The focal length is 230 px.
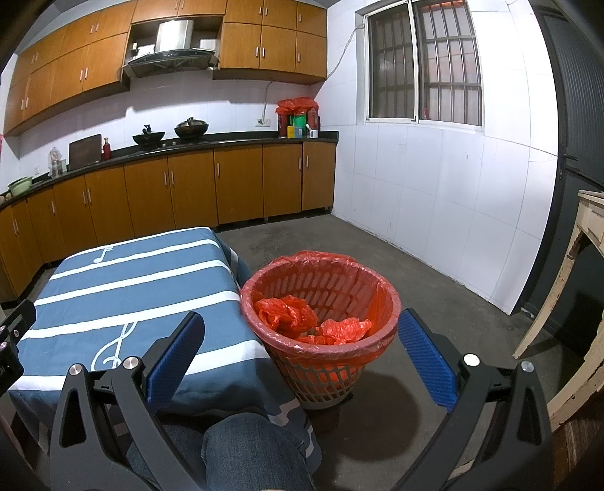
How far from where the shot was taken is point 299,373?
1.106ft

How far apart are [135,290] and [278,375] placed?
0.333 m

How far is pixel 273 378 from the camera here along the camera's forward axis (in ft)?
0.960

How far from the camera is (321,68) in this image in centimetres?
191.7

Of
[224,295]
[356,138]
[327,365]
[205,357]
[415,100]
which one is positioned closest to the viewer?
[205,357]

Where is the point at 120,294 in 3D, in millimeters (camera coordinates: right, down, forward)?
(-373, 101, 365)

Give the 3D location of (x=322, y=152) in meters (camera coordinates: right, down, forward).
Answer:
(0.195, -0.899, 2.116)

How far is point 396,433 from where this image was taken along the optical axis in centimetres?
51.6

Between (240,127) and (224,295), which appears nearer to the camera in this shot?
(224,295)

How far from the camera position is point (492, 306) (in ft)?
3.363

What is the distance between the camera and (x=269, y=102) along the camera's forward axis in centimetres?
219.3

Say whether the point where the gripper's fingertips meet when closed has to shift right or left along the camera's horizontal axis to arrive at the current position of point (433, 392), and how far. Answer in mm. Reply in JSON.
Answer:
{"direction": "right", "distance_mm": 52}

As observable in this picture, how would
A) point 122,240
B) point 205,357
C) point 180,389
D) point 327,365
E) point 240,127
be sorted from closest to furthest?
point 180,389 < point 205,357 < point 327,365 < point 122,240 < point 240,127

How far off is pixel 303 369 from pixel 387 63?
235.1cm

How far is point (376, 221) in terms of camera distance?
1.901 m

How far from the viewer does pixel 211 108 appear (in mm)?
1941

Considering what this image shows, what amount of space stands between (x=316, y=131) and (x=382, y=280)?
2.175m

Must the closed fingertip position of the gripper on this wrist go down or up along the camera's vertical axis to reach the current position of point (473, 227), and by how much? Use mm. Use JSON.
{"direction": "up", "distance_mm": 144}

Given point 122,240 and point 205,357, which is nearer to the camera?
point 205,357

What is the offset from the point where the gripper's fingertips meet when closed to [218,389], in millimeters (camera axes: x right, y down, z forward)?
(-108, 147, 113)

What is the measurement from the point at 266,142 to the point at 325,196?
2.725 feet

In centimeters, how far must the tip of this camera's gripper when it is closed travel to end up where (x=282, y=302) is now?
29.0

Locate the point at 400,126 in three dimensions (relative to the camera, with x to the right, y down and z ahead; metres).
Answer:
(0.729, -0.879, 1.450)

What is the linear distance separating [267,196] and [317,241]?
623 millimetres

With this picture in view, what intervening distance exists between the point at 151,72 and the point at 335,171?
2164 mm

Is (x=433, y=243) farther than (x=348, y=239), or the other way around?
(x=348, y=239)

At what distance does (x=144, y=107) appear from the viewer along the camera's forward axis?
158.9cm
